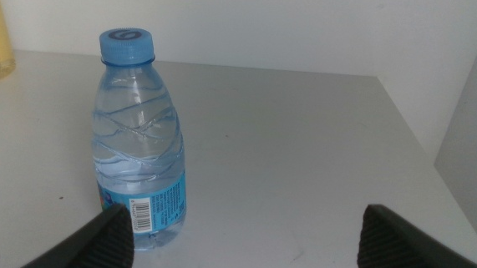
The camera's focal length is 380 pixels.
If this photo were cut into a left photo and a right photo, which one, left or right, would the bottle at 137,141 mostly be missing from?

right

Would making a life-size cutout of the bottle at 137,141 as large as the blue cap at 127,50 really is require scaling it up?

no

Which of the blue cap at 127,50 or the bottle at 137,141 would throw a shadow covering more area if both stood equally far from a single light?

the bottle

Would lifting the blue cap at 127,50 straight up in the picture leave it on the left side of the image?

yes

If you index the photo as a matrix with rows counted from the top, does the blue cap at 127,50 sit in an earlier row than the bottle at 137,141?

yes

